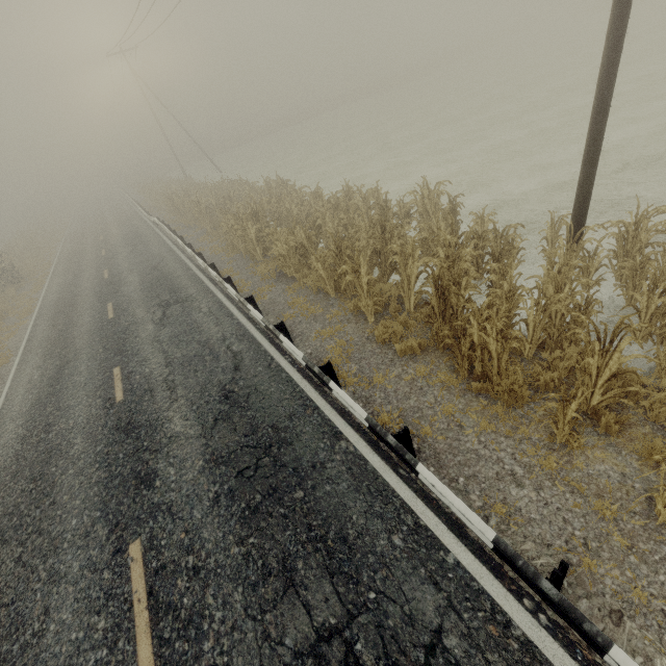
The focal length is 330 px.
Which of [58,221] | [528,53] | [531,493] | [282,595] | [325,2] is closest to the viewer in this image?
[282,595]

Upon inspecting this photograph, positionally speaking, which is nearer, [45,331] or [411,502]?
[411,502]

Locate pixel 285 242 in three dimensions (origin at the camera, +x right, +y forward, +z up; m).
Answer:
(-1.51, 10.59, 2.86)

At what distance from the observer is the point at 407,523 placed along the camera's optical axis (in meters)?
4.33

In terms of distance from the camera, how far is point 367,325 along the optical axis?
26.5 ft

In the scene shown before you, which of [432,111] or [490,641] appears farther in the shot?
[432,111]

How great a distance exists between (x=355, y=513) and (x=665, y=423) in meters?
4.26

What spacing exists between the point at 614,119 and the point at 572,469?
19.1 meters

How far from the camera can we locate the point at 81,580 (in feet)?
16.2

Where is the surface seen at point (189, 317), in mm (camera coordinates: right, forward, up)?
(-4622, 10758, 487)

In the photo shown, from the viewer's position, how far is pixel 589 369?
4.52 meters

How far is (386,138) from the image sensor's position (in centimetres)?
2812

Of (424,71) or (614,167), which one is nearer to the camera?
(614,167)

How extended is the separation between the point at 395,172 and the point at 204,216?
11.2 metres

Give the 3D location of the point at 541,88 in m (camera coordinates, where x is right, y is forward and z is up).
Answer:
(15.66, 25.00, 18.32)

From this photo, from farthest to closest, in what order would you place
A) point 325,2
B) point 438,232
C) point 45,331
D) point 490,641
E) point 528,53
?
point 325,2, point 528,53, point 45,331, point 438,232, point 490,641

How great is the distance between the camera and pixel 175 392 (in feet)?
25.7

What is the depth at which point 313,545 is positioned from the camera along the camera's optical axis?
14.4 feet

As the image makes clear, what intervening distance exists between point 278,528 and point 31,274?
30372mm

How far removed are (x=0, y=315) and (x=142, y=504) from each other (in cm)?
1938

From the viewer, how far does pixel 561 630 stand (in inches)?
130

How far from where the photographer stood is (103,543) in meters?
5.30
